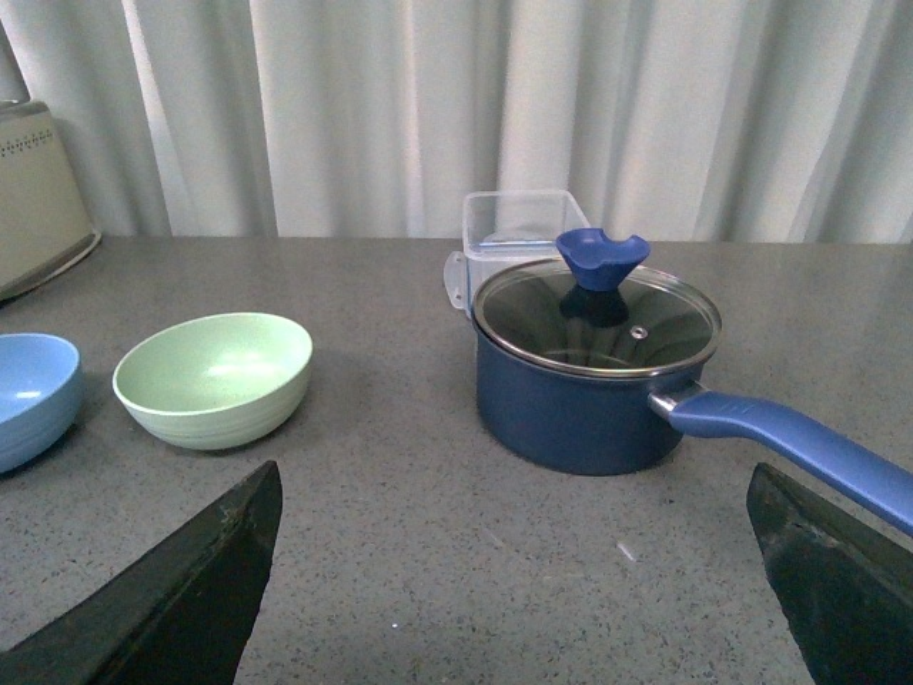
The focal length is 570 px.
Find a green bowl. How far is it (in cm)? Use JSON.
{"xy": [217, 381], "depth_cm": 46.1}
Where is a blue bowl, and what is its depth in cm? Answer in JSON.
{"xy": [30, 386], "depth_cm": 43.5}
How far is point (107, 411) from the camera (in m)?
0.45
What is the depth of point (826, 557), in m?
0.08
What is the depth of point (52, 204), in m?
0.68
